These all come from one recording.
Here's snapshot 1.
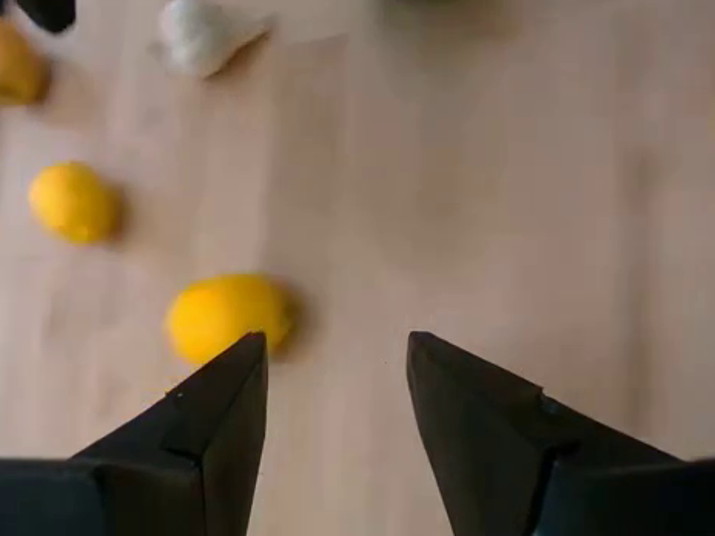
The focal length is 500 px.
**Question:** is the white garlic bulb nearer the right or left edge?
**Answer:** left

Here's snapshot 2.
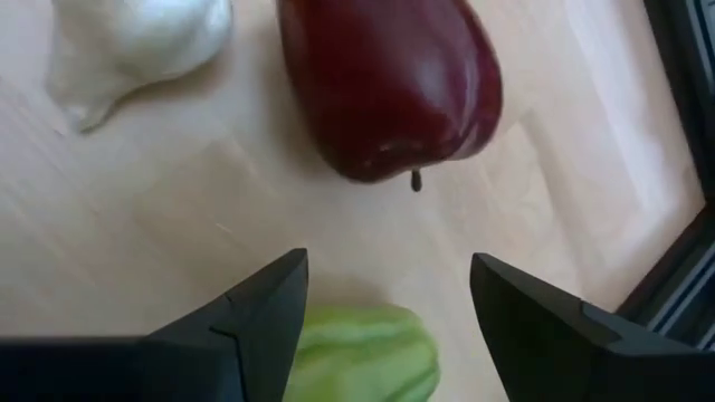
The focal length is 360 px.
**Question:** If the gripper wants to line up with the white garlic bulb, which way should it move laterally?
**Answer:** left

